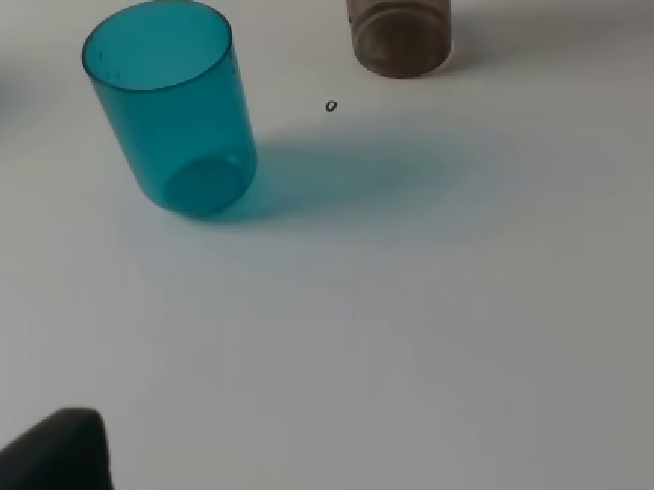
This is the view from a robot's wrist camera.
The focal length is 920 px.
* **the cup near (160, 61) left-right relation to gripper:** left
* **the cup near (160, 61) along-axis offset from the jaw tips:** 38.8 cm
